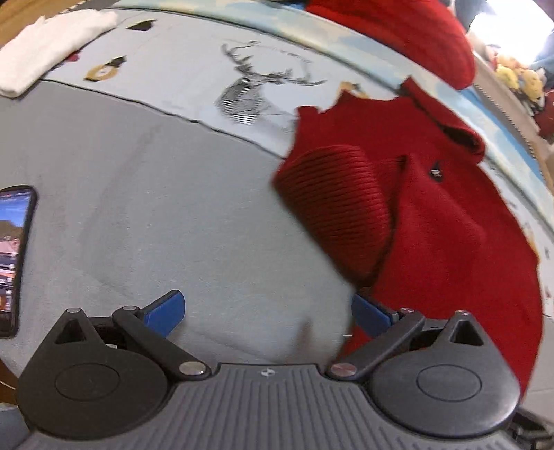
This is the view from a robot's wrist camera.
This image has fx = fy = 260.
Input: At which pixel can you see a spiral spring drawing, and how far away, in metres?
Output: The camera can't see the spiral spring drawing from here.
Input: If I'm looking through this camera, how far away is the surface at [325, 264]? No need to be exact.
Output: Roughly 0.24 metres.
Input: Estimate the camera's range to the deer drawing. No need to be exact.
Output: It's roughly 0.32 metres from the lens.
